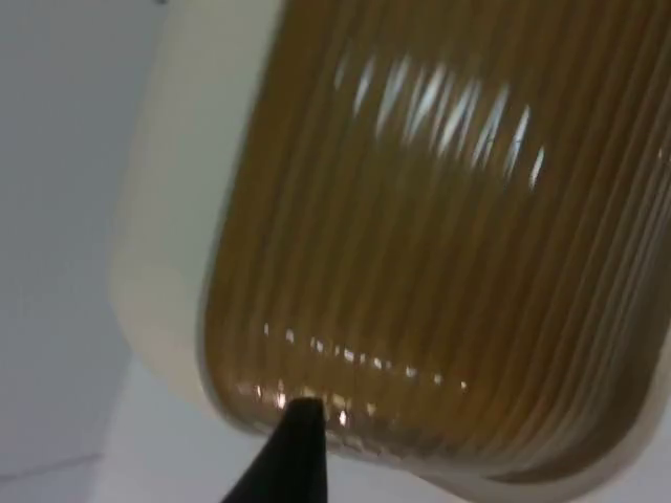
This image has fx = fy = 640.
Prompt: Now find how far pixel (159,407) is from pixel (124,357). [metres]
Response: approximately 0.061 metres

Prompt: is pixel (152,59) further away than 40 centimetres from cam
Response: yep

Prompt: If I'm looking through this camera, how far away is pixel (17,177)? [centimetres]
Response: approximately 43.2 centimetres

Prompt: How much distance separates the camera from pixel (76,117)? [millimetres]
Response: approximately 449 millimetres

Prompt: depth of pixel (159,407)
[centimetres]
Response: approximately 59.5 centimetres

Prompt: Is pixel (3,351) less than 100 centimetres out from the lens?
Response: yep

